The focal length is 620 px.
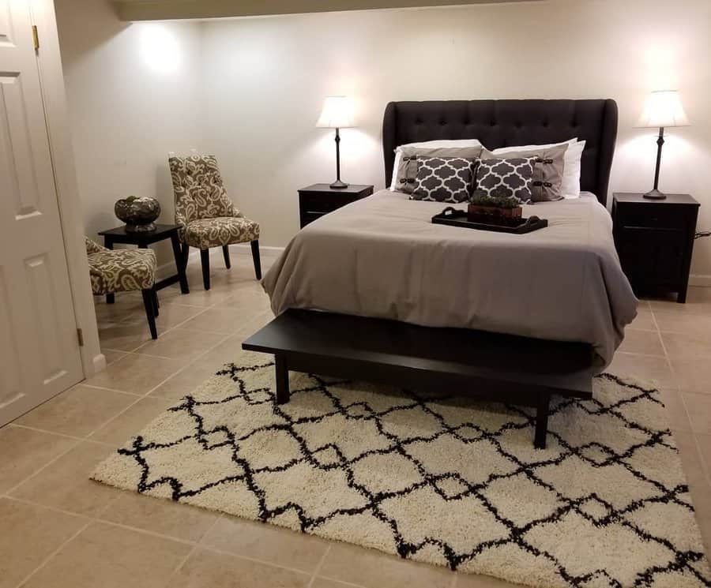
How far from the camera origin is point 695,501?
2.23m

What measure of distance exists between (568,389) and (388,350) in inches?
30.9

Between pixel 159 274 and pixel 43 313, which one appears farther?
pixel 159 274

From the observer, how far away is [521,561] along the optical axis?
1953 millimetres

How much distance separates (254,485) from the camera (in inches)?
92.7

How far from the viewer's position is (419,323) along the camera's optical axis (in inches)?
118

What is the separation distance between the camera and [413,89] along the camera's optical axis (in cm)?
505

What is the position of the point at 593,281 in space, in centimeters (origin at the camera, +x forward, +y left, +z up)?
(274, -106, 6)

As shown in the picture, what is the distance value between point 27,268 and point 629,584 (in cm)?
271

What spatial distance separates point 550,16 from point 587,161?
3.64 ft

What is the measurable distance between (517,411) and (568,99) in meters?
2.85

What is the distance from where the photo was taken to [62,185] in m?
2.99

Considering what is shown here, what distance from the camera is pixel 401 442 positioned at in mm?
2629

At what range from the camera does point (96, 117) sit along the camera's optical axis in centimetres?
439

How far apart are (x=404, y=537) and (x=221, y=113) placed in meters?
4.55

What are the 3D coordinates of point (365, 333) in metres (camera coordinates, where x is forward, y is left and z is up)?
(2.95, -0.05, -0.19)

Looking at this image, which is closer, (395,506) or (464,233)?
(395,506)

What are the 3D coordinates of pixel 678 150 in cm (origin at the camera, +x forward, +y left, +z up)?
(462, -241, 108)

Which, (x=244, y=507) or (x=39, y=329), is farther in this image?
(x=39, y=329)

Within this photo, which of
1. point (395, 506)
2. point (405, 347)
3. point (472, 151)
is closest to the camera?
point (395, 506)

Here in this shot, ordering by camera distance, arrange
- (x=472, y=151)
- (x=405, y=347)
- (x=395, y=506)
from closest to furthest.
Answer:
(x=395, y=506) → (x=405, y=347) → (x=472, y=151)

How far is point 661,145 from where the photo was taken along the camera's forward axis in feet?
14.6

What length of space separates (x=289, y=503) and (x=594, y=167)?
363 centimetres
